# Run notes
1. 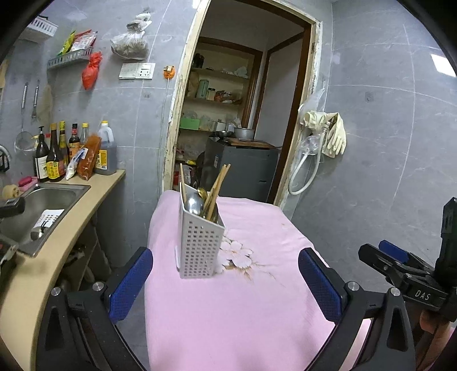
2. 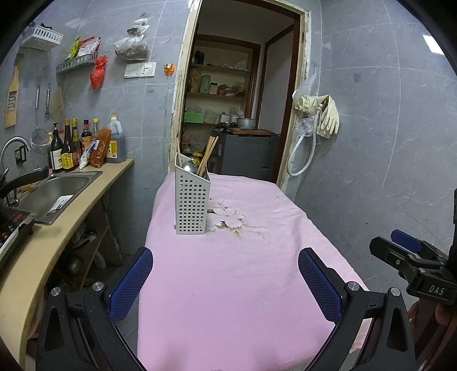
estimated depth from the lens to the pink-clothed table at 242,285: 0.29 metres.
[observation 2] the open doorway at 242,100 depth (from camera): 2.01 metres.
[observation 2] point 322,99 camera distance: 0.73 metres.
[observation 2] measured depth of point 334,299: 0.06 metres.
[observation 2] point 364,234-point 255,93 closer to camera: Point 364,234.
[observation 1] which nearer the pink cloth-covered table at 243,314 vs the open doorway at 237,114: The pink cloth-covered table.
